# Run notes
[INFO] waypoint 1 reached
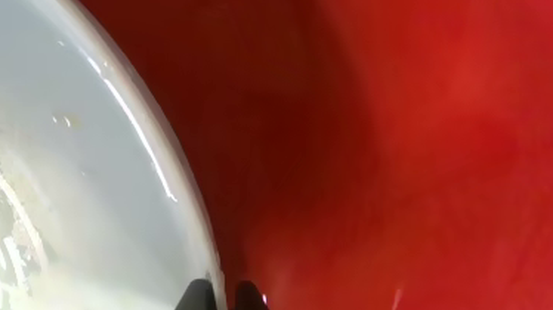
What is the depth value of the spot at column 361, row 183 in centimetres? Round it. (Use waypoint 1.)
9
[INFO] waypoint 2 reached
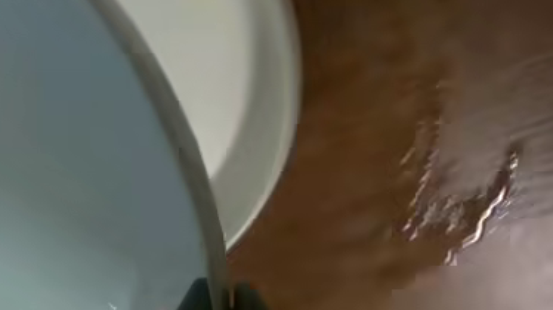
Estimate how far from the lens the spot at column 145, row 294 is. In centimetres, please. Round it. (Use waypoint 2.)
11
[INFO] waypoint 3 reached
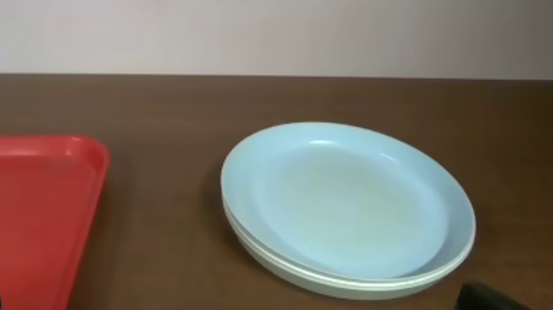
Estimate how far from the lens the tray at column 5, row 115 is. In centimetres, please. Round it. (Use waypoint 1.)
10
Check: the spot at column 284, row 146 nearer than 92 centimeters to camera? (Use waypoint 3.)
Yes
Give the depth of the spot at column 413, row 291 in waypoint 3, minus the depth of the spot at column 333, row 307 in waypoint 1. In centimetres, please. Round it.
22
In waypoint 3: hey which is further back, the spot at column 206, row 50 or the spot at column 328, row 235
spot at column 206, row 50
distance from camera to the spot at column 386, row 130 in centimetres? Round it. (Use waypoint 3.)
52
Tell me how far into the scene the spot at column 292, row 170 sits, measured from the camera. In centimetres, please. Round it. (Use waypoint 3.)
42
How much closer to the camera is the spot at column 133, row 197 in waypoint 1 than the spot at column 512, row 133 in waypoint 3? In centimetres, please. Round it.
43
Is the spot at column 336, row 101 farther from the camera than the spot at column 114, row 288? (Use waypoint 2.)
Yes
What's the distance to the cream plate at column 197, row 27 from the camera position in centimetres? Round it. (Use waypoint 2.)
18
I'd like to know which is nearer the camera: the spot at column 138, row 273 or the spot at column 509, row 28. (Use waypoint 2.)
spot at column 138, row 273
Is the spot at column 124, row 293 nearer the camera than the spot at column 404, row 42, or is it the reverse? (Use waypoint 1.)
spot at column 404, row 42
